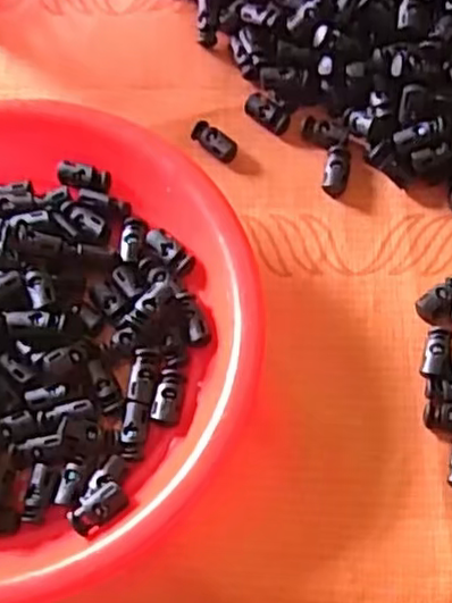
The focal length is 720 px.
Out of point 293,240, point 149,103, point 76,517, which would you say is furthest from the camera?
point 149,103

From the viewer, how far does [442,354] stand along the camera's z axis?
36.0 centimetres

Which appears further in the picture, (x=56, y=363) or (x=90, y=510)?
(x=56, y=363)

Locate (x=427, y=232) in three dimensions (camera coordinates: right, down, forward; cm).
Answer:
(11.2, -3.7, 40.1)

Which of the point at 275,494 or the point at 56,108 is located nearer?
the point at 275,494

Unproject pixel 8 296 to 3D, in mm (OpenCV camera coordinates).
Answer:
(-105, 0, 365)

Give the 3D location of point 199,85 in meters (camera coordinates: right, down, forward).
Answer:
(-0.014, -0.126, 0.462)

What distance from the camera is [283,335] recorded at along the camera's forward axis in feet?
1.23

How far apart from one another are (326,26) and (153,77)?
109 mm

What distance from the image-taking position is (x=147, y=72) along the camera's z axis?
0.47 metres

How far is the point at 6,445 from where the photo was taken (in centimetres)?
34.1

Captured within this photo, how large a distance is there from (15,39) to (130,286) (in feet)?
0.69

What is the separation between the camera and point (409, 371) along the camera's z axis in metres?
0.36

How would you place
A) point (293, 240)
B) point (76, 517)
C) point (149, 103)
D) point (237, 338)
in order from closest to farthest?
point (76, 517)
point (237, 338)
point (293, 240)
point (149, 103)

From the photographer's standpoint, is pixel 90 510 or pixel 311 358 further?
pixel 311 358

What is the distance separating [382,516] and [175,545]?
10.0cm

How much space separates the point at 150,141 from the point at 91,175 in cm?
3.6

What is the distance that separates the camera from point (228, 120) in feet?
1.46

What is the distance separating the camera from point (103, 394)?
35.0 cm

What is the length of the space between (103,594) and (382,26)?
0.34 metres

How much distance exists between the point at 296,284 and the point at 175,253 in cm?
6.6

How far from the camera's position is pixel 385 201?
16.22 inches

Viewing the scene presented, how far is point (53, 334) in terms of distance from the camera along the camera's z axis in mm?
356
